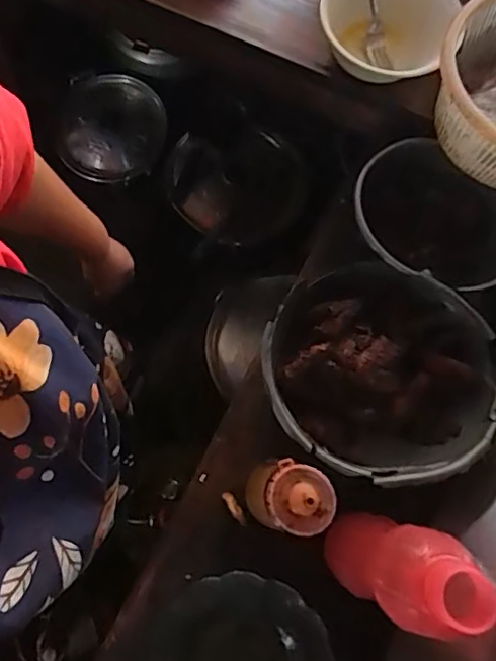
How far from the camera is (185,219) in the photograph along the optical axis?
1.236 m

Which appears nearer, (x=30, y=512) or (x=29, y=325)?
(x=29, y=325)

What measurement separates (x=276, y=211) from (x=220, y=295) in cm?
21.3

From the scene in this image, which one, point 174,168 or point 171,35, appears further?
point 174,168

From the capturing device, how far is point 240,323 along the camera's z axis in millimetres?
1207

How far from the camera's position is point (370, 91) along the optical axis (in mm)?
668

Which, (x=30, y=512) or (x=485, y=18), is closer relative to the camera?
(x=30, y=512)

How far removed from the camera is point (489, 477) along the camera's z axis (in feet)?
2.130

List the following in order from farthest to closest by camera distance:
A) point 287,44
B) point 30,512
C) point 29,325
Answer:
point 287,44 > point 30,512 > point 29,325

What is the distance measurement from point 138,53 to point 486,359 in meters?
1.024

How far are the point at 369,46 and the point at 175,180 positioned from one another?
657 millimetres

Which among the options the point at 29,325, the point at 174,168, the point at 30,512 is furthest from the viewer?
the point at 174,168

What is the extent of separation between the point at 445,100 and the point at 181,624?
0.602 meters

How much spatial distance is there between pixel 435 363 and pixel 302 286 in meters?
0.165

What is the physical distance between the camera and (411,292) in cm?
66.5

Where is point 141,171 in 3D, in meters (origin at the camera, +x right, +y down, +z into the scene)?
(-0.248, -0.369, 1.251)

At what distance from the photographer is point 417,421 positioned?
25.93 inches

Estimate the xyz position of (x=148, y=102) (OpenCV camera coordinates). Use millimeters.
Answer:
(-249, -568, 1336)

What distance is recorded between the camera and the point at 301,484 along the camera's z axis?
1.770 ft

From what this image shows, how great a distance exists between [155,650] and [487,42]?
74.5cm

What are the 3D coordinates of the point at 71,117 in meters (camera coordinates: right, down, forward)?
(-0.423, -0.511, 1.264)

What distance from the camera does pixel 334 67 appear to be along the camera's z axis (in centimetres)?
66.0

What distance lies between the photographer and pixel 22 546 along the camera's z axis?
1.084 feet
